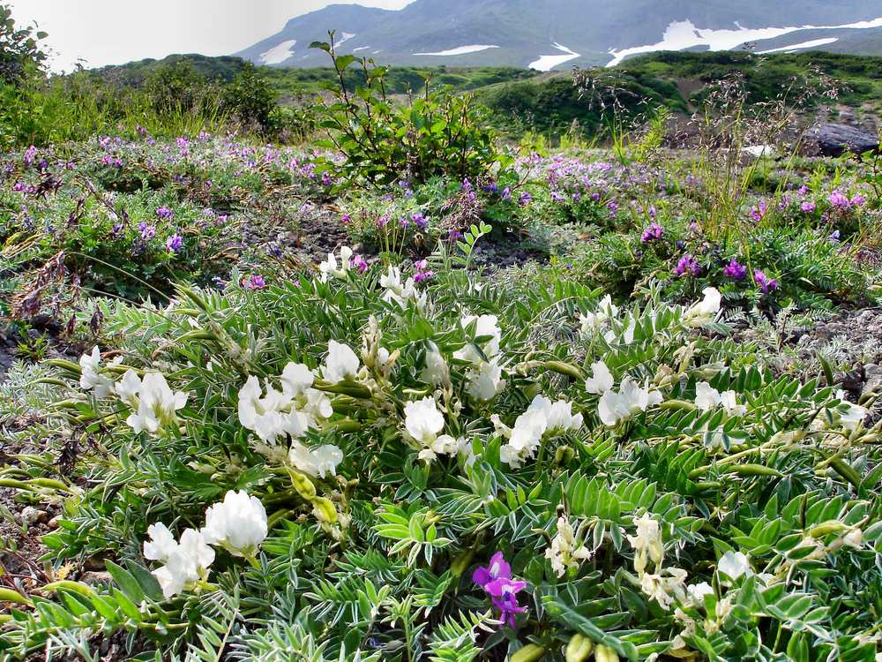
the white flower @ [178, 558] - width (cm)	2.4
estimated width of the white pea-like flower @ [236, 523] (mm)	25
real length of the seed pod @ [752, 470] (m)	0.025
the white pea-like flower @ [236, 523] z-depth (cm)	28.6
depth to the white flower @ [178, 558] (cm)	28.6
